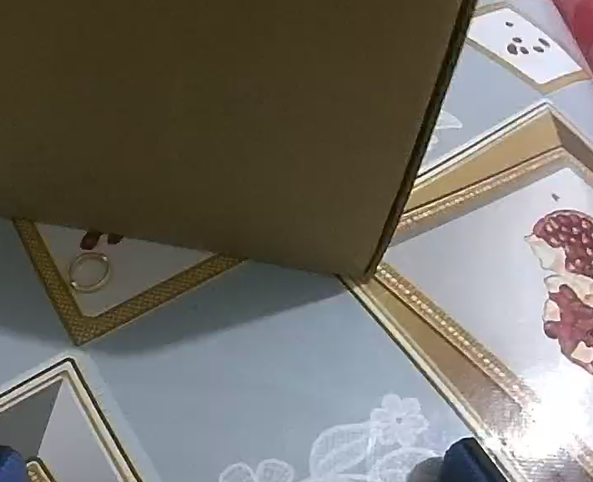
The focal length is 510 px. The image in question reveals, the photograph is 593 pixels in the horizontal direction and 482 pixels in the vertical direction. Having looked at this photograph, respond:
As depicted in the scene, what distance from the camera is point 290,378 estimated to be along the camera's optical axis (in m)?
0.124

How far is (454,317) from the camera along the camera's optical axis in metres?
0.138

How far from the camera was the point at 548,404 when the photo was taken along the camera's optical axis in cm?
12.4

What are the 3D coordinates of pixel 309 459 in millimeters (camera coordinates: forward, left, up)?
(112, -4, -50)

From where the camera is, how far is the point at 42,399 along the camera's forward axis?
0.369 feet

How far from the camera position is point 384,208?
118mm

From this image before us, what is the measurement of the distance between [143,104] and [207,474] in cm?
8.3

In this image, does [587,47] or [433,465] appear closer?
[433,465]

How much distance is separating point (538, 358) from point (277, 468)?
0.079 metres

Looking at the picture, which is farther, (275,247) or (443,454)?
(275,247)

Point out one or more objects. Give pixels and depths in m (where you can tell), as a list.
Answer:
- desk (203,358): 0.125 m
- small gold ring (90,268)

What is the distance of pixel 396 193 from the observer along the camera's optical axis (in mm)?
114

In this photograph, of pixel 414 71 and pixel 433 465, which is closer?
pixel 414 71

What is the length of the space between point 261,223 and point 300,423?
0.165ft

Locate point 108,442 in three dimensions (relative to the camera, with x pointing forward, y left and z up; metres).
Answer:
(0.109, 0.044, -0.047)

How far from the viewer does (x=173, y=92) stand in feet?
0.320

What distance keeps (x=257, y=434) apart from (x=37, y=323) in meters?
0.067

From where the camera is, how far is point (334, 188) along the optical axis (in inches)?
4.53
